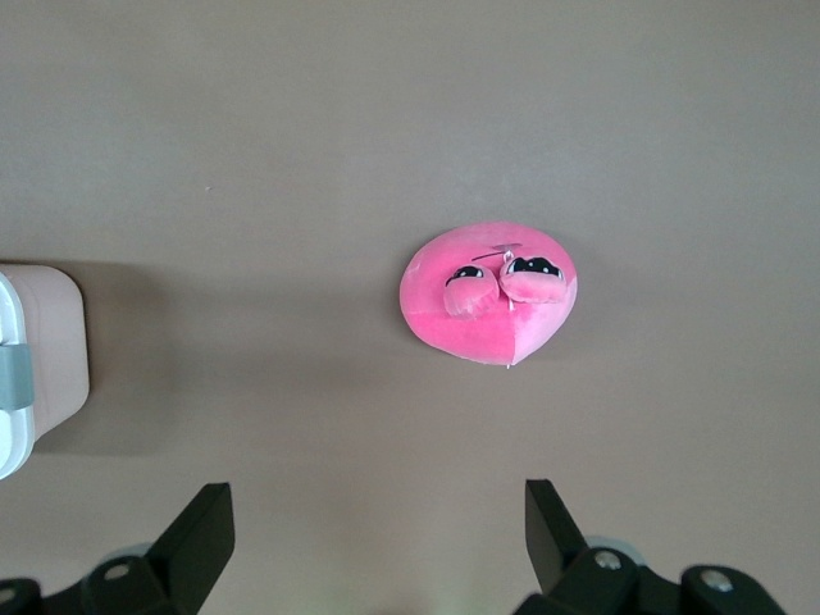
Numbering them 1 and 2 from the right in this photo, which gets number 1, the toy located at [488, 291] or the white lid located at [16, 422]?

the toy

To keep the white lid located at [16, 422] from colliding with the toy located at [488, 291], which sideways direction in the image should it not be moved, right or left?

right

